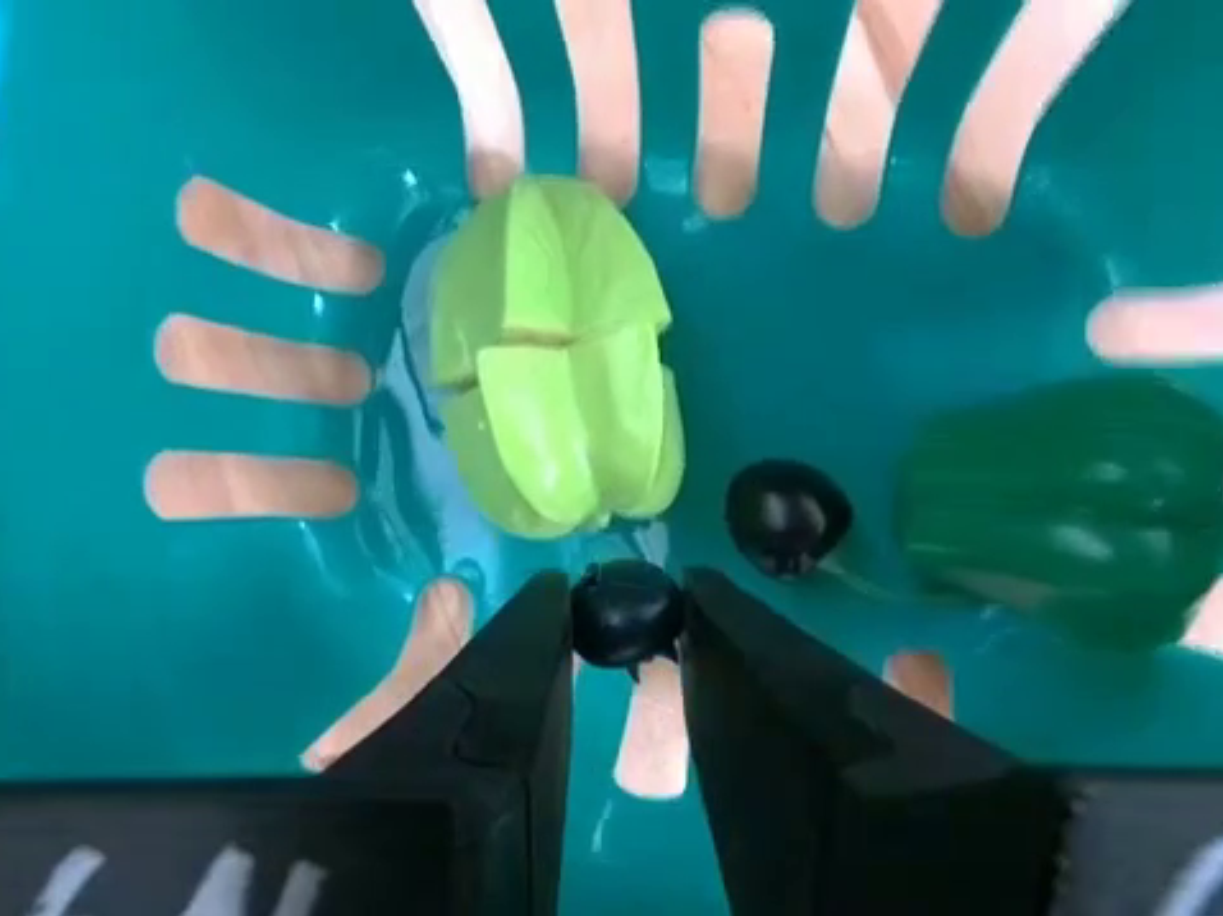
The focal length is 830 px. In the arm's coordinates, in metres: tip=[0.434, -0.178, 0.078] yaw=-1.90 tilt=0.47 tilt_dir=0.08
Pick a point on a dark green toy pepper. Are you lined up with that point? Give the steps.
Dark green toy pepper: pixel (1075, 500)
Spot straight below the gripper: (637, 603)
Offset right in the picture ≈ 0.067 m
Offset up in the picture ≈ 0.014 m
Picture right, in the arm's axes = (cos(yaw), sin(yaw)) = (cos(-1.90), sin(-1.90)) = (-0.323, -0.946)
Picture up, in the arm's axes = (-sin(yaw), cos(yaw)) = (0.946, -0.323)
Move = offset right * picture right + offset up * picture up = 0.067 * (-0.323, -0.946) + 0.014 * (0.946, -0.323) = (-0.008, -0.068) m
Goal = tip + move = (0.434, -0.178) + (-0.008, -0.068) = (0.426, -0.246) m
Length of the move = sqrt((-0.008)^2 + (-0.068)^2) = 0.068 m
Lined up (within 0.02 m)? 0.068 >= 0.02, so no
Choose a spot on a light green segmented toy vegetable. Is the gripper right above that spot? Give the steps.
Light green segmented toy vegetable: pixel (553, 356)
Spot straight below the gripper: (637, 603)
Offset right in the picture ≈ -0.018 m
Offset up in the picture ≈ 0.039 m
Picture right, in the arm's axes = (cos(yaw), sin(yaw)) = (cos(-1.90), sin(-1.90)) = (-0.323, -0.946)
Picture up, in the arm's axes = (-sin(yaw), cos(yaw)) = (0.946, -0.323)
Move = offset right * picture right + offset up * picture up = -0.018 * (-0.323, -0.946) + 0.039 * (0.946, -0.323) = (0.043, 0.004) m
Goal = tip + move = (0.434, -0.178) + (0.043, 0.004) = (0.477, -0.174) m
Length of the move = sqrt(0.043^2 + 0.004^2) = 0.043 m
Lined up (within 0.02 m)? 0.043 >= 0.02, so no
